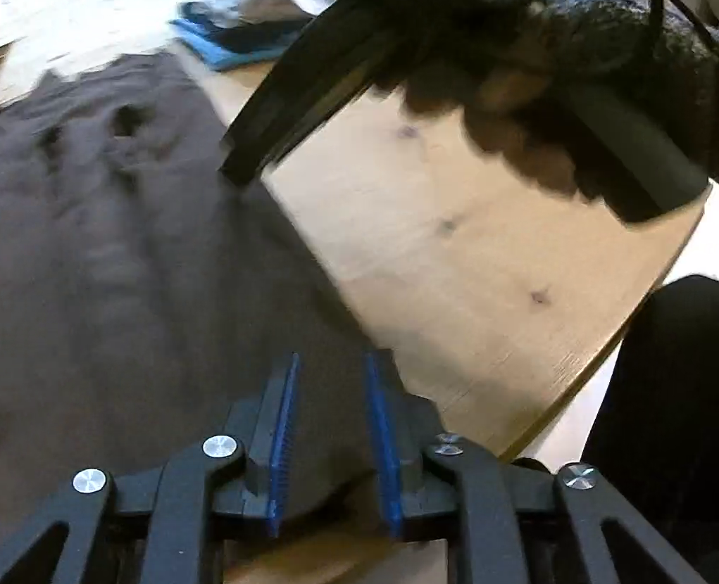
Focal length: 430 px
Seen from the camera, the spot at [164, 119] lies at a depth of 302 millimeters.
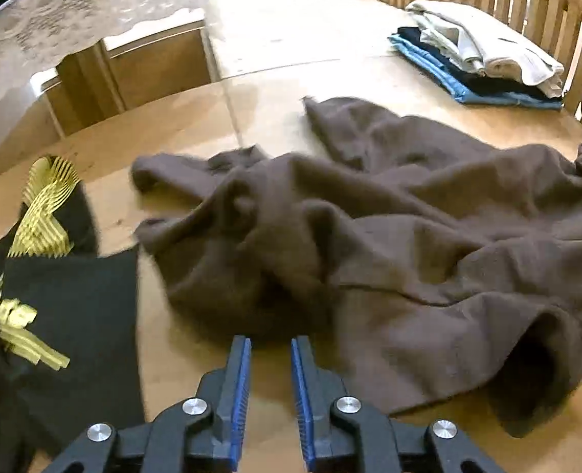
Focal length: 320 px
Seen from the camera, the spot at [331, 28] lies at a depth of 611 millimeters.
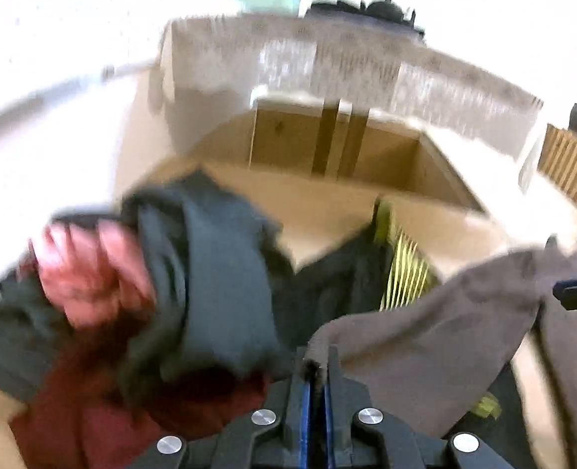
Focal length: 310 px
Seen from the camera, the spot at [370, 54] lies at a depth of 402 millimeters.
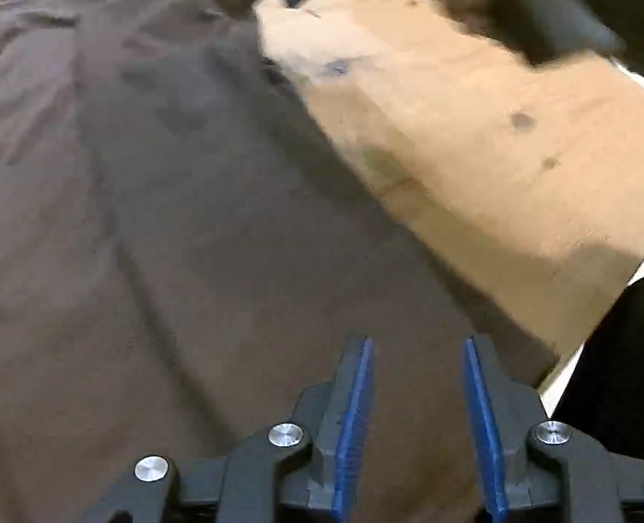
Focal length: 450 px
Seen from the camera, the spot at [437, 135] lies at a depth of 280 millimeters.
